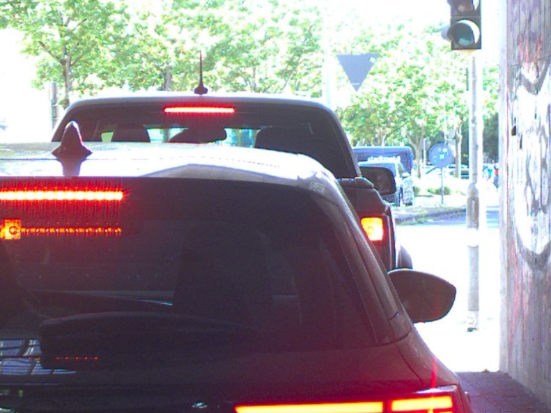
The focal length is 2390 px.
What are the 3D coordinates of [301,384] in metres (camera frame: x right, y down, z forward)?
(0.05, 0.33, 4.41)

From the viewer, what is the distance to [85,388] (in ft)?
14.4

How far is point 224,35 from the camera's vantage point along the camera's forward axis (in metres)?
78.0

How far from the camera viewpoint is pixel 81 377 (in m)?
4.35

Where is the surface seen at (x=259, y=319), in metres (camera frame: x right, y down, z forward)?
(-0.03, 0.21, 4.56)

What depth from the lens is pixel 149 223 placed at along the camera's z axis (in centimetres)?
483

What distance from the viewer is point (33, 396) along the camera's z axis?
440 centimetres

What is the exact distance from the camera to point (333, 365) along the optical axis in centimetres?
452

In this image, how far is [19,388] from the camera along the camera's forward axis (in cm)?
449

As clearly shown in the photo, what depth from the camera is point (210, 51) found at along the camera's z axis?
7901cm

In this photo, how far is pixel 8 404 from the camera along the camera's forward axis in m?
4.31

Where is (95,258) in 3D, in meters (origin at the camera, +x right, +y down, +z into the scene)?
(-0.36, 0.10, 4.83)

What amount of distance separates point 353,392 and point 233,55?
74.8 m
